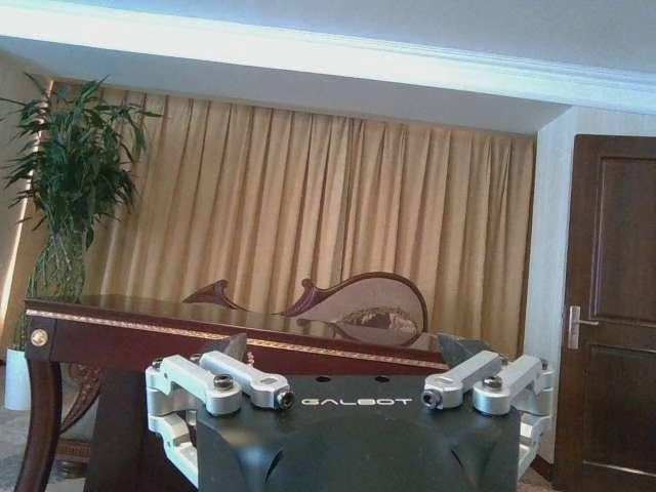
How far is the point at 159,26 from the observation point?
252.6 centimetres

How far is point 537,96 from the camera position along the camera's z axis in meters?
2.504

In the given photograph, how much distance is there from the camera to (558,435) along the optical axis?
2180mm

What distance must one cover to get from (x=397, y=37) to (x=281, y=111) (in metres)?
1.208

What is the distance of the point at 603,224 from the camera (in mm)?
2279

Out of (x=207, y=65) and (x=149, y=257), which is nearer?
(x=207, y=65)

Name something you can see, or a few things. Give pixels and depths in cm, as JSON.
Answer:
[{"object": "table", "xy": [155, 328], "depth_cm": 103.8}]

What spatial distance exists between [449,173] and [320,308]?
63.67 inches

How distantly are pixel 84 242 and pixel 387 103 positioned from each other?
2343 mm

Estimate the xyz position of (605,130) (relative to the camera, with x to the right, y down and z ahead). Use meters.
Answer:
(1.760, -0.738, 2.487)

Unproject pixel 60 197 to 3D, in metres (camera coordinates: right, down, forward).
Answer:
(-1.625, -0.318, 2.462)

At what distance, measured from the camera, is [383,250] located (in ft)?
10.632

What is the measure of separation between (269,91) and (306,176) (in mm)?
714

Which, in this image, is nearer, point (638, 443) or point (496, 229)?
point (638, 443)

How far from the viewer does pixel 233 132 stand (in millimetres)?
3308

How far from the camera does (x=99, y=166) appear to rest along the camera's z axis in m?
2.549

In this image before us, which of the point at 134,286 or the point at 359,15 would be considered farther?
the point at 134,286

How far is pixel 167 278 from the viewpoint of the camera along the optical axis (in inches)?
125.80
